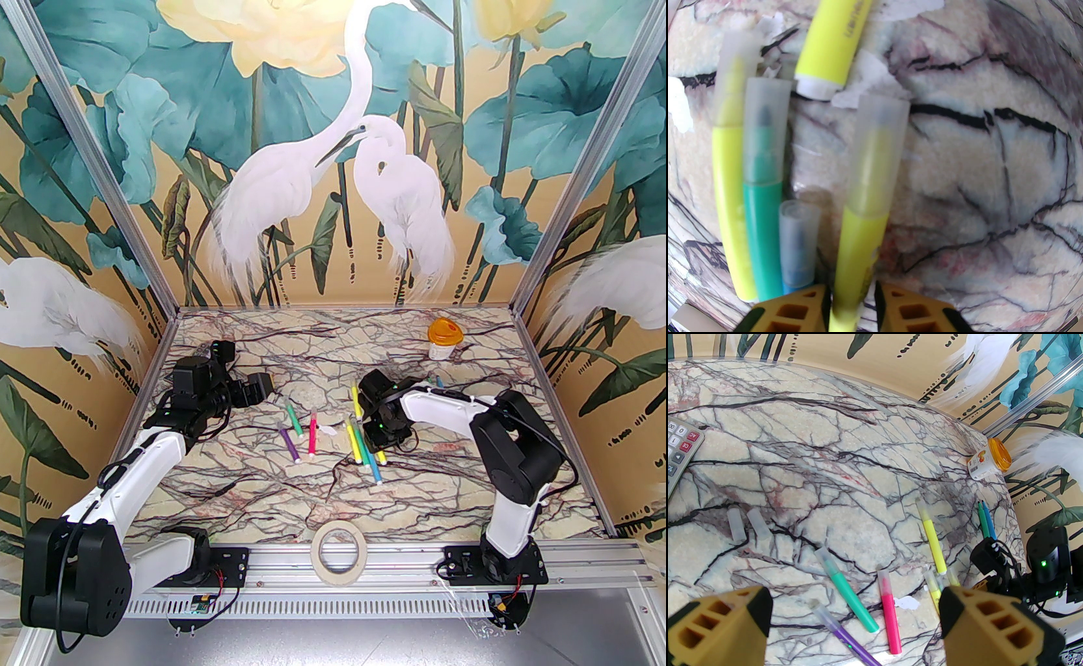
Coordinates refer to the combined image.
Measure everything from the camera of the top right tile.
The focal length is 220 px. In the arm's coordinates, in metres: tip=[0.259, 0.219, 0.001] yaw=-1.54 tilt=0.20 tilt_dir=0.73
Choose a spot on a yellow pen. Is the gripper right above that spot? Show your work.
Yellow pen: pixel (859, 246)
Spot straight below the gripper: (859, 276)
Offset right in the picture ≈ 0.001 m
Offset up in the picture ≈ 0.029 m
Picture right, in the arm's axes = (cos(yaw), sin(yaw)) = (cos(-1.54), sin(-1.54)) = (0.031, -1.000)
Picture up, in the arm's axes = (-sin(yaw), cos(yaw)) = (1.000, 0.031)
Move = offset right · picture right + offset up · picture up = 0.001 · (0.031, -1.000) + 0.029 · (1.000, 0.031) = (0.029, 0.000) m
Target = tip + move = (0.259, 0.219) + (0.029, 0.000) = (0.288, 0.219) m
Length of the move = √(0.029² + 0.000²) = 0.029 m
Lined up (within 0.02 m)? 0.029 ≥ 0.02, so no
